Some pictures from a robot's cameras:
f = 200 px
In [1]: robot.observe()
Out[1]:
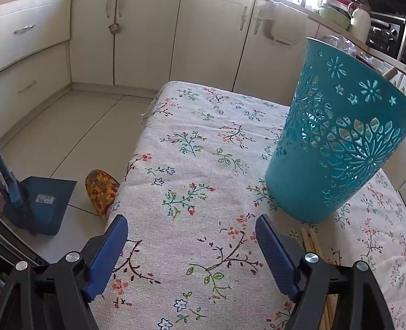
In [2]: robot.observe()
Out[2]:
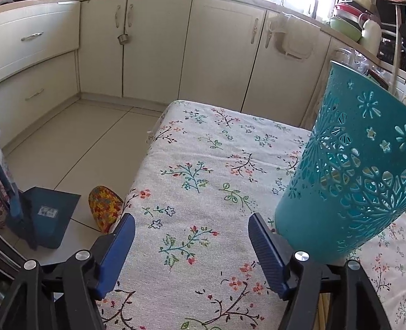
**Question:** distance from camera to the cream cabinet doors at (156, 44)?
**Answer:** 35.2 inches

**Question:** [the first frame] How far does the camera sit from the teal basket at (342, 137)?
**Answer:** 4.6 inches

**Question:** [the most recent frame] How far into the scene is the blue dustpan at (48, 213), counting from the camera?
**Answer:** 20.1 inches

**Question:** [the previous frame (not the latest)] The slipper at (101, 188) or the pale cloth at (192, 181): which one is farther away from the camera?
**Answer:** The slipper

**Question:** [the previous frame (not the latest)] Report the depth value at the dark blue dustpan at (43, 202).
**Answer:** 20.0 inches

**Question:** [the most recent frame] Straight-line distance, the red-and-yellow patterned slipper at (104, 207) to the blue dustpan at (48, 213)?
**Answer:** 10.2 inches

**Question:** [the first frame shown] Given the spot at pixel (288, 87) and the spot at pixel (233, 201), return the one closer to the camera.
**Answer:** The spot at pixel (233, 201)

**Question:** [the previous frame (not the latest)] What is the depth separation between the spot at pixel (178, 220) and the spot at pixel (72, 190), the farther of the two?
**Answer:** 17.4 inches

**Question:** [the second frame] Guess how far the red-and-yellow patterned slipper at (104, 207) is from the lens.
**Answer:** 19.7 inches

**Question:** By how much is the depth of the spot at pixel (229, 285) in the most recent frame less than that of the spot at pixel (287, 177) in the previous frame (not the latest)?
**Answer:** 1.8 inches

